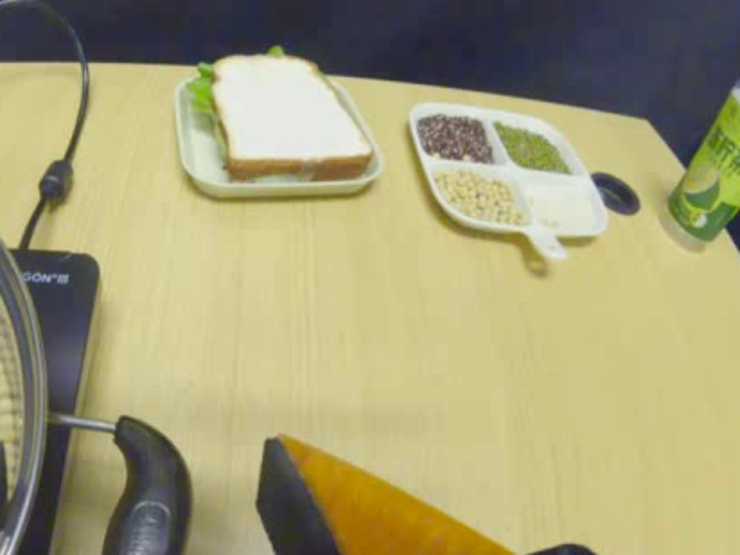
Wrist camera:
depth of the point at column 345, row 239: 403 millimetres.
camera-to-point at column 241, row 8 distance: 562 millimetres.
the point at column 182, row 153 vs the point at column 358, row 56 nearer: The point at column 182, row 153.
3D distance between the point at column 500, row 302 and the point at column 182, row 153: 256 millimetres.
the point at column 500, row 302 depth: 398 millimetres.
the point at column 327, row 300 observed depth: 364 millimetres.
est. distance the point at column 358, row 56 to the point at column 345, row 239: 359 millimetres.
